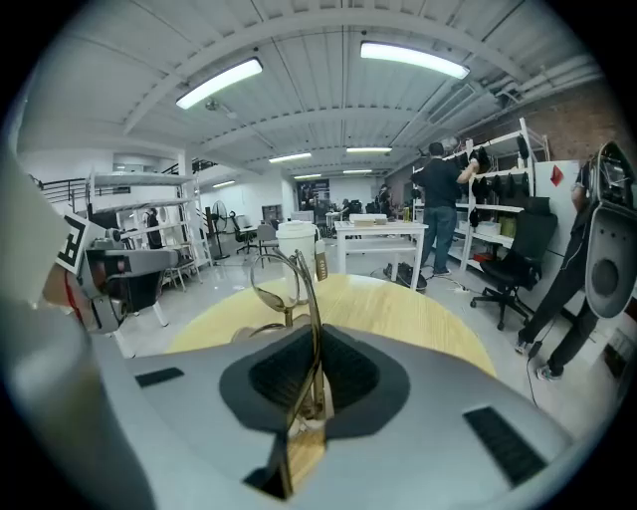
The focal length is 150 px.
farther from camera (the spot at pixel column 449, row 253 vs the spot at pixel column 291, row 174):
the spot at pixel column 291, row 174
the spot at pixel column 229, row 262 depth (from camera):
2.98 metres
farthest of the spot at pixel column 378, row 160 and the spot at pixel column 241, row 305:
the spot at pixel column 378, row 160
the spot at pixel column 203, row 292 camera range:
1.78 metres
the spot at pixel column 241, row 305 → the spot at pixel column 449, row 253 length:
2.93 metres
